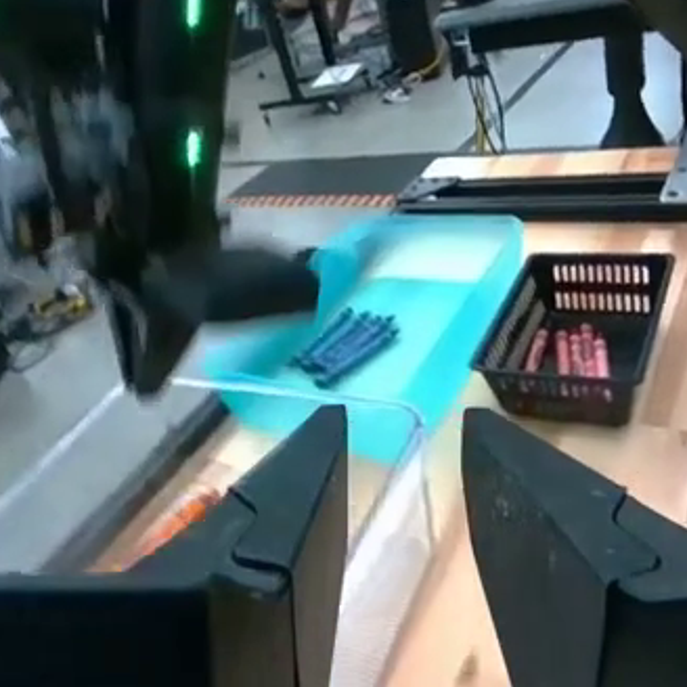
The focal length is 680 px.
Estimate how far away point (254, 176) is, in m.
3.751
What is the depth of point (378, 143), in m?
3.660
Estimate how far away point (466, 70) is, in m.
1.130
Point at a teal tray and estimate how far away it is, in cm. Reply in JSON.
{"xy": [426, 271], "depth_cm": 67.8}
